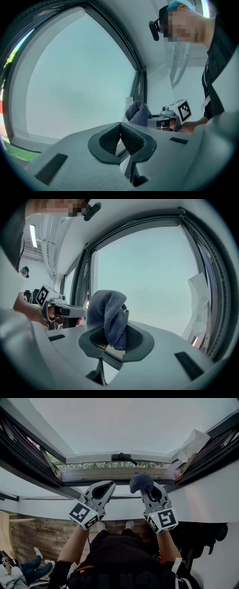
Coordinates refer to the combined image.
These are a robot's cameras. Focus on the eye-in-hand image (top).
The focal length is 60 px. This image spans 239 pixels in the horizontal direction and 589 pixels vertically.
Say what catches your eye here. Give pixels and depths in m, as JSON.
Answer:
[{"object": "cloth", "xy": [137, 114], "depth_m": 0.147}]

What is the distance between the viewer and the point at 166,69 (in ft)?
1.624

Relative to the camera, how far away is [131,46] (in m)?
0.369

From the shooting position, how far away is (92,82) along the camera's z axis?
29.6cm

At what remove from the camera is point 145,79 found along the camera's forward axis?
23.68 inches

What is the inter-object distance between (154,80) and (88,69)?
0.627 metres

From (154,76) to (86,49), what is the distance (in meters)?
0.674

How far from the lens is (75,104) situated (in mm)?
239

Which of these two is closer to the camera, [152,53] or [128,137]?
[128,137]

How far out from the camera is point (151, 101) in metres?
0.523

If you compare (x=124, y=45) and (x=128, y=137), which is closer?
(x=128, y=137)

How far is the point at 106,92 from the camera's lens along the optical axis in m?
0.387

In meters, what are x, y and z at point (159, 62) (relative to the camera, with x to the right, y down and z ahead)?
(0.483, -0.390, 0.547)

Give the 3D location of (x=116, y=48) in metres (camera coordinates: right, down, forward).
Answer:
(-0.026, -0.381, 0.383)

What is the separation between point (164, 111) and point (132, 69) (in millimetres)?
553

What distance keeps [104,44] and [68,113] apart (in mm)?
461

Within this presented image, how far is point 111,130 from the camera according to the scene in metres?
0.076

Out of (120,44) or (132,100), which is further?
(132,100)
